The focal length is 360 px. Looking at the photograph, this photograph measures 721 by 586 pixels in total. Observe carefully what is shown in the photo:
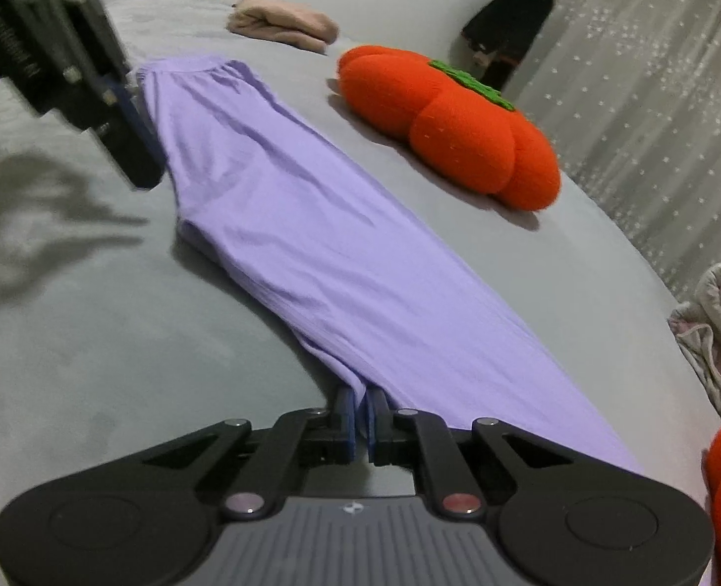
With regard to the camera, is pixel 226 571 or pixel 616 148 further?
pixel 616 148

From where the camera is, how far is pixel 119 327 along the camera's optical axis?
0.129 meters

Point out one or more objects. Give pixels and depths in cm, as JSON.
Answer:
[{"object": "bed", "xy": [78, 339], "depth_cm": 11.6}, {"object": "lilac trousers", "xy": [301, 240], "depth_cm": 20.8}]

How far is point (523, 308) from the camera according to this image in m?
0.289

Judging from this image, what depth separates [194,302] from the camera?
0.156 metres

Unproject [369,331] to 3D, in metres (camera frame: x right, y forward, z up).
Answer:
(0.004, 0.182, -0.019)

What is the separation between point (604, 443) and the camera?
191 mm

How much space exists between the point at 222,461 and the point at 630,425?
34.6 cm

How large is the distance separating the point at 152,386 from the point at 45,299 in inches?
2.65

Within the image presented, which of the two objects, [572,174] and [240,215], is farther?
[572,174]

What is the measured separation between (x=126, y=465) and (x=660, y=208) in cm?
234.6

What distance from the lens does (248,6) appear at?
54.4 centimetres

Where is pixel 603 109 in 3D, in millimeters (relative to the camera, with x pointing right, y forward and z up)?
(1477, 1680, 1127)

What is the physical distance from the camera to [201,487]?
0.060 m

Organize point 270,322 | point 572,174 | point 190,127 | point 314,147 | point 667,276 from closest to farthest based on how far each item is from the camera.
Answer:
point 270,322
point 190,127
point 314,147
point 667,276
point 572,174

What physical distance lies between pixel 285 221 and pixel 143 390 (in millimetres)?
129

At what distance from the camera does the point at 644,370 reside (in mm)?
355

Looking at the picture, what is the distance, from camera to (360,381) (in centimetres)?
14.6
